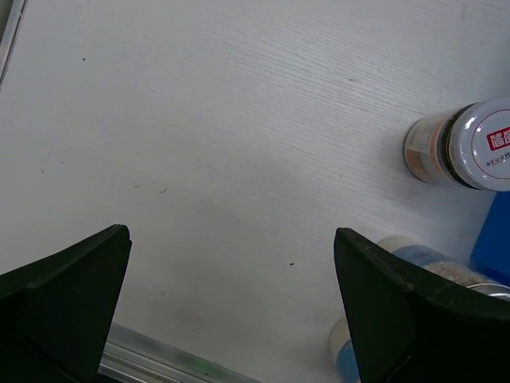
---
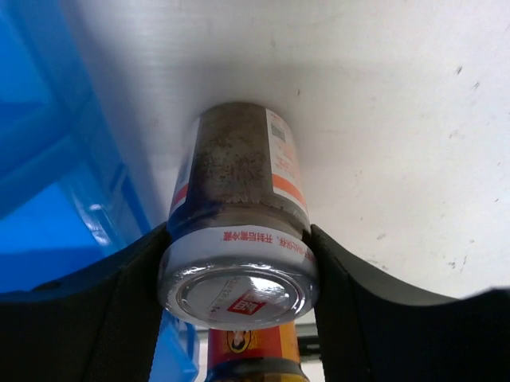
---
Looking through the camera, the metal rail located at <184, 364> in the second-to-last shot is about 36.1 cm away.
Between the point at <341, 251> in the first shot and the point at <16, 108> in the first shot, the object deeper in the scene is the point at <16, 108> in the first shot.
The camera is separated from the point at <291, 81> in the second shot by 15.5 cm.
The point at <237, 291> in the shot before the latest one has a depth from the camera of 34.9 cm.
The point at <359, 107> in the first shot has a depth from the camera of 33.3 cm.
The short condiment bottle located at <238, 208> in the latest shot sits 11.2 cm from the camera.
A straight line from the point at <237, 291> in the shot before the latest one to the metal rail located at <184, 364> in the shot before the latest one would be 9.5 cm long.
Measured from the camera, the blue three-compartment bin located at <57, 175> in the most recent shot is 10.8 cm away.
